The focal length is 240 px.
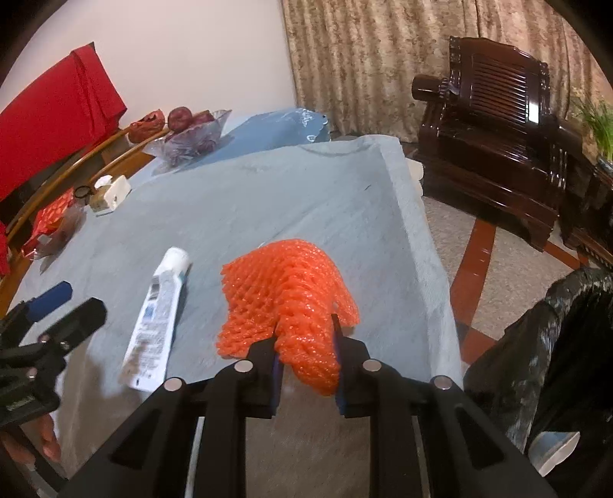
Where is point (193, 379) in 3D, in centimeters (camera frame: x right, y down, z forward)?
(-7.6, 7.9, 13.1)

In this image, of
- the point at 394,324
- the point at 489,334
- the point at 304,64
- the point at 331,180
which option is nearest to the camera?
the point at 394,324

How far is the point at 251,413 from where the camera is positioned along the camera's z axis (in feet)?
0.209

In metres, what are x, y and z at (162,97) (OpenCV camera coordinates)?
(-0.998, -1.136, 1.104)

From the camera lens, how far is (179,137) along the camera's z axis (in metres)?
0.424

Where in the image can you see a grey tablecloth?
[268,199]

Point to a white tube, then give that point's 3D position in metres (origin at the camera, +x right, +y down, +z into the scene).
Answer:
(155, 322), at (-0.116, 0.047, 0.151)

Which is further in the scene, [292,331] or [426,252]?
[426,252]

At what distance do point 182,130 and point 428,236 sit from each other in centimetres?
60.9

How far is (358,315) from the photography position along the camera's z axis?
0.437 feet

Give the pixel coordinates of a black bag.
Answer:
(544, 368)

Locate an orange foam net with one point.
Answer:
(286, 295)

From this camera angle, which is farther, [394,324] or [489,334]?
[489,334]

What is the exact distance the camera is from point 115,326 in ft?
0.572

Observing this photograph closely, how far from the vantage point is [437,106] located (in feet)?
2.647

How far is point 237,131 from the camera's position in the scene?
2.124 feet

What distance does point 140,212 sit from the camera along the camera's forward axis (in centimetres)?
34.8

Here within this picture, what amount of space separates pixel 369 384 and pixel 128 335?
0.212m

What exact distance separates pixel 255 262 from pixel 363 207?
0.410ft

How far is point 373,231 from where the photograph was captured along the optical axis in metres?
0.185

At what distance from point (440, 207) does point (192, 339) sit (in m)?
1.173
